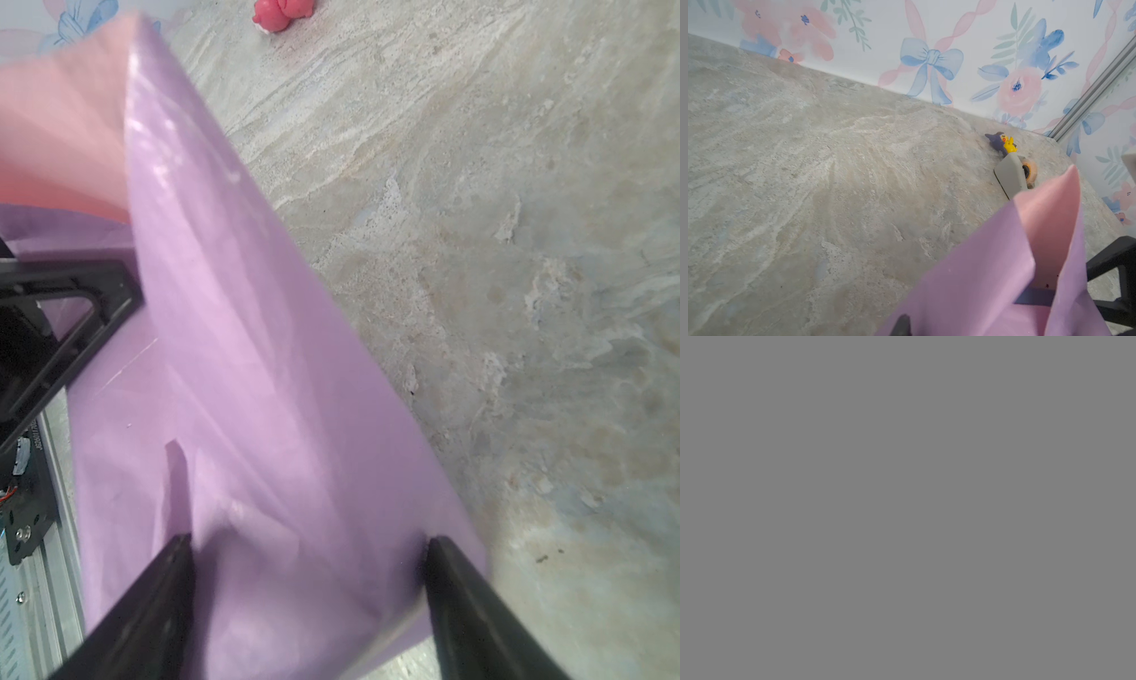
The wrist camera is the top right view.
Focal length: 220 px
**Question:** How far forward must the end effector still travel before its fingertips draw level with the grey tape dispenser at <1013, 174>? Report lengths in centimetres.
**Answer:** ~32.6 cm

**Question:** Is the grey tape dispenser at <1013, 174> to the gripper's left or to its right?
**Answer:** right

